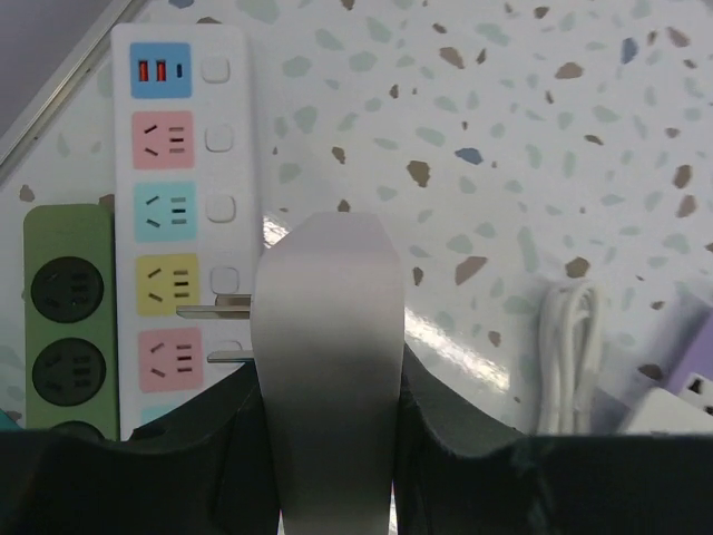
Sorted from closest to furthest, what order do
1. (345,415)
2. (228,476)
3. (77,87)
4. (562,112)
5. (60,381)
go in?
(228,476)
(345,415)
(60,381)
(77,87)
(562,112)

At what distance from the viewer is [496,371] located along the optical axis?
29.2 cm

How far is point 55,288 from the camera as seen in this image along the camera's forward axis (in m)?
0.235

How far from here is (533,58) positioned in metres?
0.315

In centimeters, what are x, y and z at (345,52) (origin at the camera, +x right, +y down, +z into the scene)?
(-1.2, -15.1, 29.8)

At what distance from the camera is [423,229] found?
29.4 centimetres

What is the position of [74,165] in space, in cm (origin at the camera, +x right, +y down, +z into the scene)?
(-18.3, -6.7, 27.1)

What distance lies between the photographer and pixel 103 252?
0.240 metres

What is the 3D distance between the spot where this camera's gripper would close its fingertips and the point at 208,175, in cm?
15.3

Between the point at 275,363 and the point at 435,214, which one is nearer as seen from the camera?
the point at 275,363

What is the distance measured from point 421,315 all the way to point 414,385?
0.635 ft

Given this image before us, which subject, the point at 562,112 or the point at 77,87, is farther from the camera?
the point at 562,112

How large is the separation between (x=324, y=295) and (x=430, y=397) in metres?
0.031

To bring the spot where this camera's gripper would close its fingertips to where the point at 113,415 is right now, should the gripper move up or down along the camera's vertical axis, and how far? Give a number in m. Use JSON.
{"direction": "down", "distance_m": 0.054}

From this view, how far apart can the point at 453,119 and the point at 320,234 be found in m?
0.236

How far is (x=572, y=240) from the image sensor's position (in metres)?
0.307

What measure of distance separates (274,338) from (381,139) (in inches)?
9.29

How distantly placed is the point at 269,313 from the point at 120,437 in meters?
0.204

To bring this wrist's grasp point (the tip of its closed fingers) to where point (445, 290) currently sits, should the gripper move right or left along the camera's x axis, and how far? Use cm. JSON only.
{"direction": "right", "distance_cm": 6.3}

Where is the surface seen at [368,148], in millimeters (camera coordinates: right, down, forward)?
(3, -83, 295)

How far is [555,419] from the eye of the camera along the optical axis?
0.862ft

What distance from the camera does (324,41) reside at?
0.297 m

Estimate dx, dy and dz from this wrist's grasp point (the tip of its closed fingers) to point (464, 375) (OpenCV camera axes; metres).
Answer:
(0.075, 0.045, 0.141)

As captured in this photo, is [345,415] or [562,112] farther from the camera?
[562,112]

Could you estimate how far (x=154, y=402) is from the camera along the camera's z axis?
0.236 meters

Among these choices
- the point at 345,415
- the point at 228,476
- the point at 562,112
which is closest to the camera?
the point at 228,476

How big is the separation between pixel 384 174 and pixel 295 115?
72 millimetres
